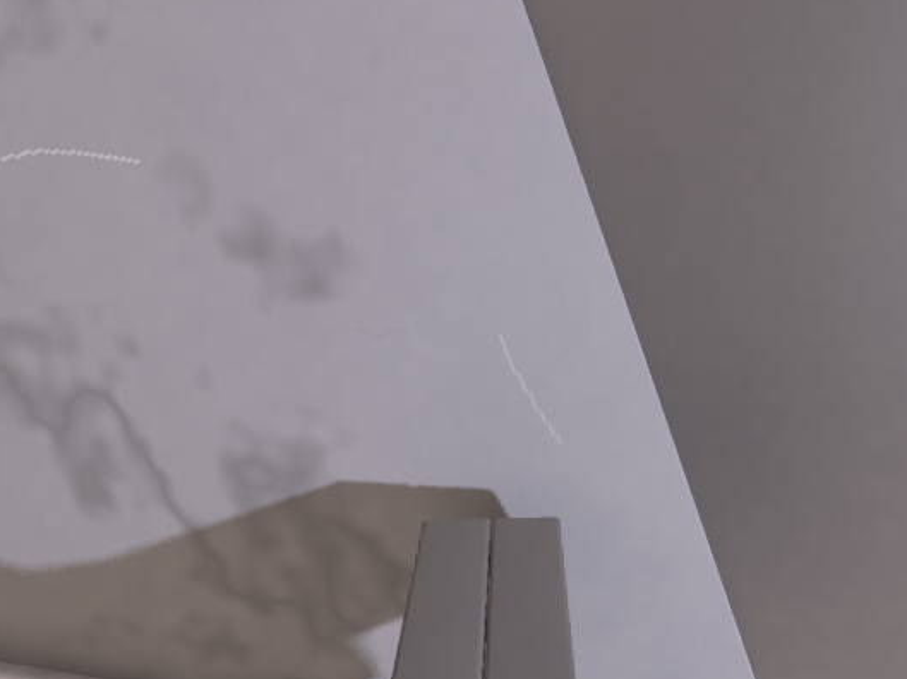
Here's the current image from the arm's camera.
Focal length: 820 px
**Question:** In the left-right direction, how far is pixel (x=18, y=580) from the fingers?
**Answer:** left by 3.7 in

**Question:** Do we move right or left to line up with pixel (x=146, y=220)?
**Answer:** left

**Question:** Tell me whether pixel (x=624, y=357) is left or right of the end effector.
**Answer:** right

